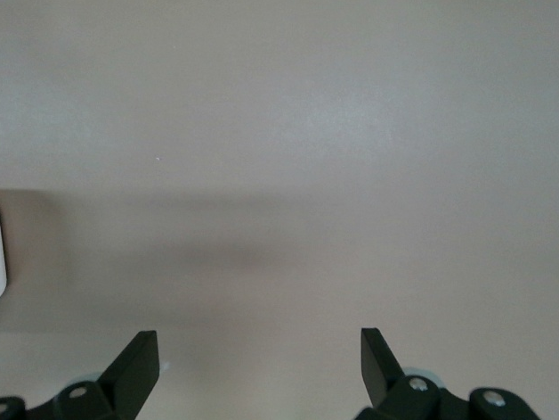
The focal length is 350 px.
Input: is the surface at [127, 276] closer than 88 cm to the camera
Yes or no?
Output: yes
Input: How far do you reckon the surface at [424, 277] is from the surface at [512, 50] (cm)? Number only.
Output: 38.0
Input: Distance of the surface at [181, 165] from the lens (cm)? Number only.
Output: 56.5
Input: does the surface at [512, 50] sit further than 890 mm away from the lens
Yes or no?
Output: no
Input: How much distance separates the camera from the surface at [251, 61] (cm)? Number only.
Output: 53.5
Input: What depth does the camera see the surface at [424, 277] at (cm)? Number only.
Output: 58.0
